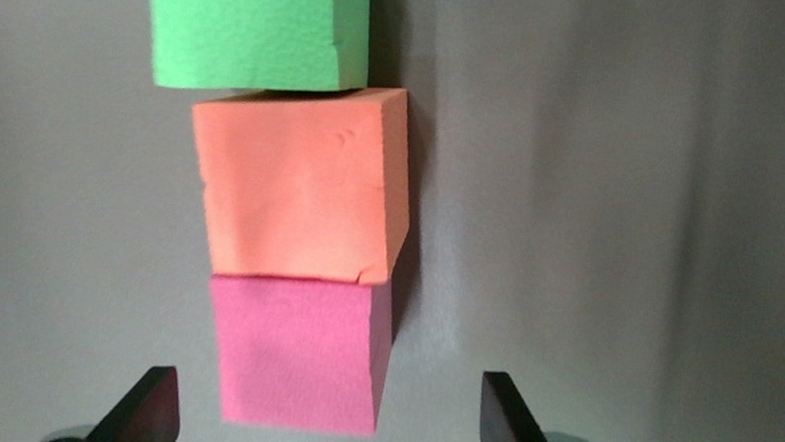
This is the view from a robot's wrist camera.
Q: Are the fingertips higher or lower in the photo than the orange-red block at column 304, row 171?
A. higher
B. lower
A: B
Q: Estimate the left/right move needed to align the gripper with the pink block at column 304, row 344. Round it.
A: left by 1 cm
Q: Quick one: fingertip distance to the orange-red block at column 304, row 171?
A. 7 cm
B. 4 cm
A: A
